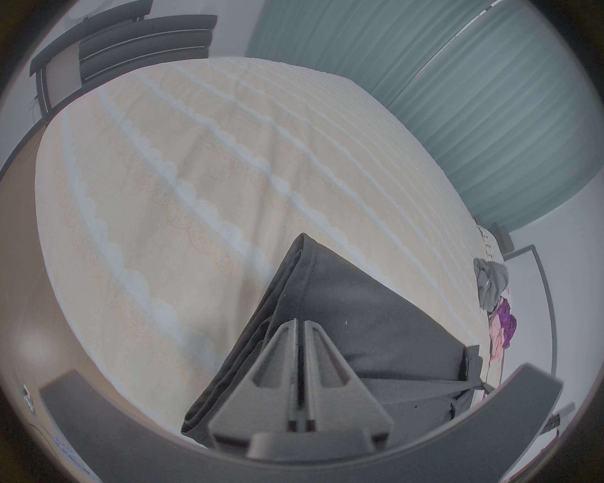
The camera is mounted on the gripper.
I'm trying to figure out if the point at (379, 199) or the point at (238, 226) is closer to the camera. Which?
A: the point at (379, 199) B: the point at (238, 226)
B: the point at (238, 226)
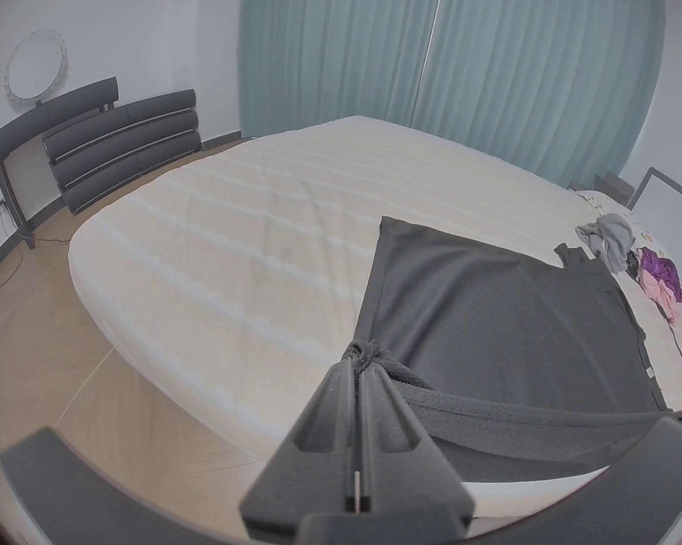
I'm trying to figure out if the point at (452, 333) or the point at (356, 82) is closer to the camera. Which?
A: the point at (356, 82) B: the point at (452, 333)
B: the point at (452, 333)
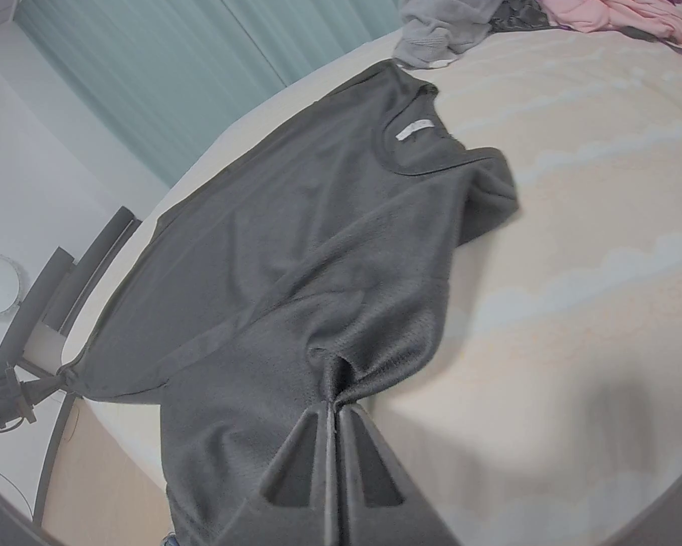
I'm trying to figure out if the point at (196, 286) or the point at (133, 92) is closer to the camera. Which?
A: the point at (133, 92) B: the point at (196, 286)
B: the point at (196, 286)
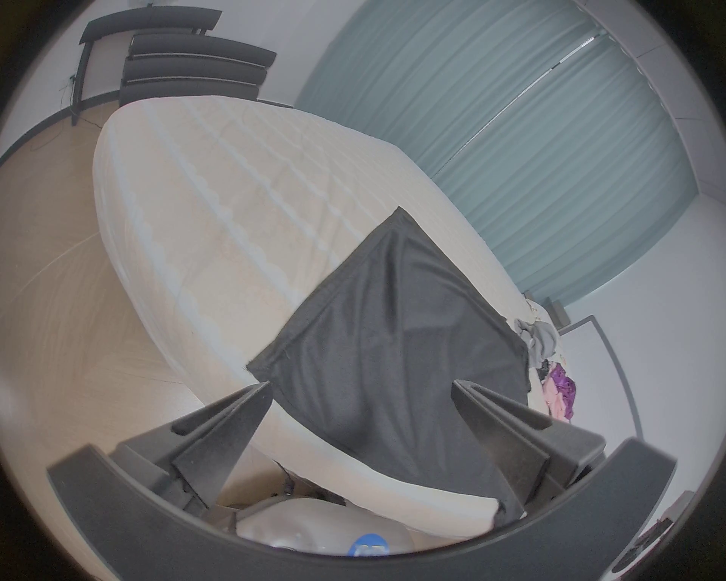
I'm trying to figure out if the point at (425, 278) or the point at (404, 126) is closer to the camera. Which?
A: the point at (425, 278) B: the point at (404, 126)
A: the point at (425, 278)
